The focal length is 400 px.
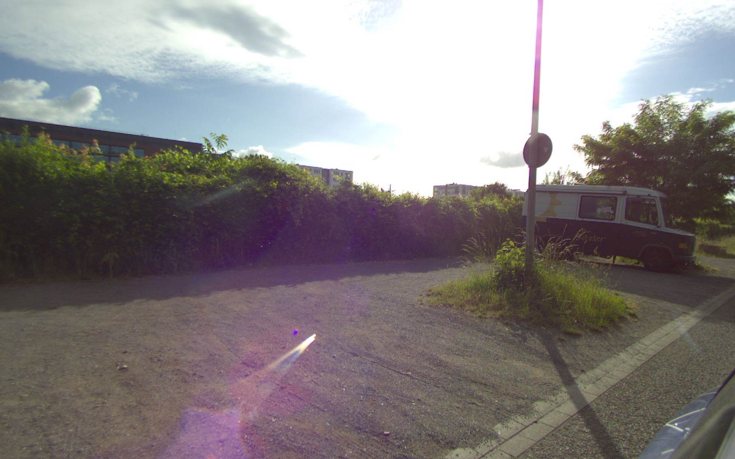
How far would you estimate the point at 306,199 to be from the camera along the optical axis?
10.1 m

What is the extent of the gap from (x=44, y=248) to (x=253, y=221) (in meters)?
3.85

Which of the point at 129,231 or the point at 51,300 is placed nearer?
the point at 51,300

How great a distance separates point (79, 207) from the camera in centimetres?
690

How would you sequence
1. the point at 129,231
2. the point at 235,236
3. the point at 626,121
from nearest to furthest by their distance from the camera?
the point at 129,231
the point at 235,236
the point at 626,121

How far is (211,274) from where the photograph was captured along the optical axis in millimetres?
7728

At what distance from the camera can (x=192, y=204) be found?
8.33 m

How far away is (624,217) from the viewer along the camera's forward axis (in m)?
13.3

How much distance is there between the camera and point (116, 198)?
24.0 feet

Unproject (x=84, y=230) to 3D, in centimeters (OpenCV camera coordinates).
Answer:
(-508, 1, 706)

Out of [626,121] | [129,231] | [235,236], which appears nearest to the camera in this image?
[129,231]

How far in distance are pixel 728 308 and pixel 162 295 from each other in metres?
10.1

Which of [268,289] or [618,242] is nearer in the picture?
[268,289]

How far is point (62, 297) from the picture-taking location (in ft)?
18.1

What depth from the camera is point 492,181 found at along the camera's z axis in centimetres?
3519

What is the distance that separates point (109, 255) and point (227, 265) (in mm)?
2171

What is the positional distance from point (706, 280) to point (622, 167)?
555 cm

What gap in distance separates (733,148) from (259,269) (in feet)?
52.1

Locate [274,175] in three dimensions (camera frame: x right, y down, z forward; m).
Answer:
(-2.39, -1.35, 10.22)

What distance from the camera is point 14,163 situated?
255 inches

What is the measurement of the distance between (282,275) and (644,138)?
50.0 ft

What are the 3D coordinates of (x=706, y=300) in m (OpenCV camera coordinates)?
(7.01, 1.42, 8.50)

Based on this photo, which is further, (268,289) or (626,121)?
(626,121)
